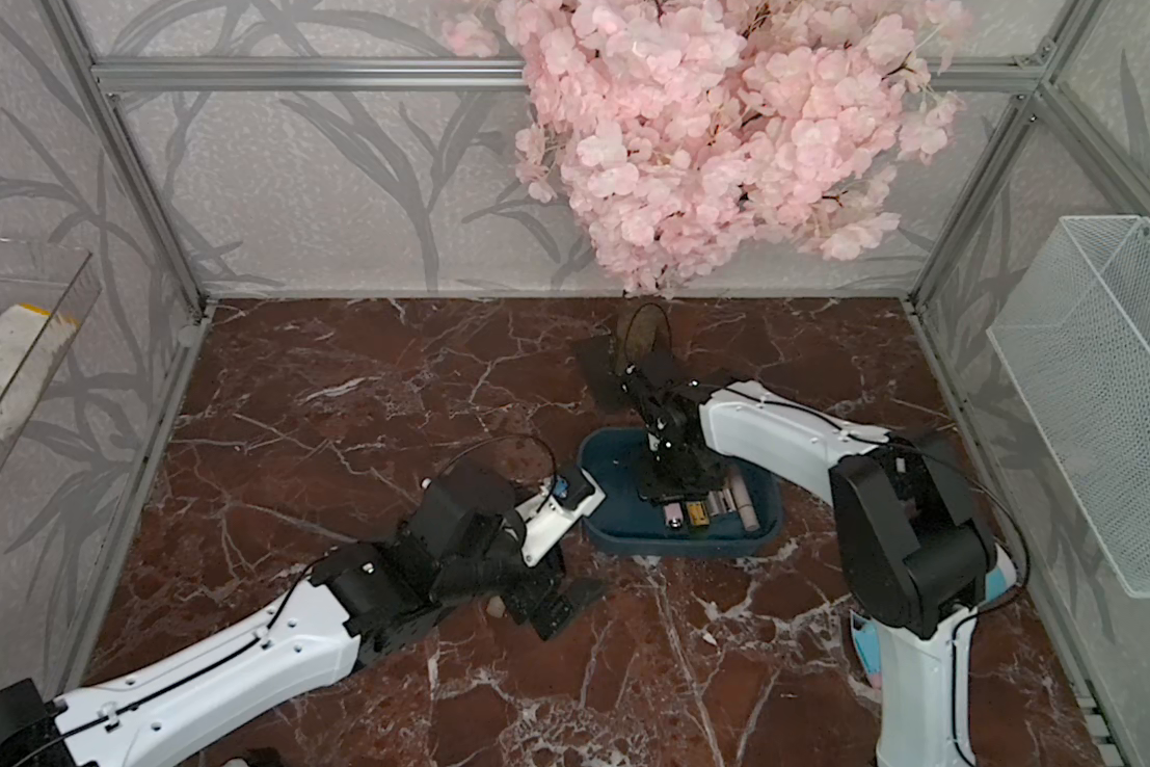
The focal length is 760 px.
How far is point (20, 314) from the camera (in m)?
0.77
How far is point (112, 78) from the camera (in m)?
0.95
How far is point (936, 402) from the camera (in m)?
1.11
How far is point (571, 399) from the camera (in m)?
1.10
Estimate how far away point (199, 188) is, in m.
1.11
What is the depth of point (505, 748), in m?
0.81
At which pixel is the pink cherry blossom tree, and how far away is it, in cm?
(719, 79), 61.8 cm
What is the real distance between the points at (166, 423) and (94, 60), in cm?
49.4
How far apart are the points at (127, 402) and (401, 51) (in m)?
0.62
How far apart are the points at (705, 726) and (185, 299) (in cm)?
98.5
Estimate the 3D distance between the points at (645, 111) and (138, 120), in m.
0.70
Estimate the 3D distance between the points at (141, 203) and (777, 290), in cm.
98.8
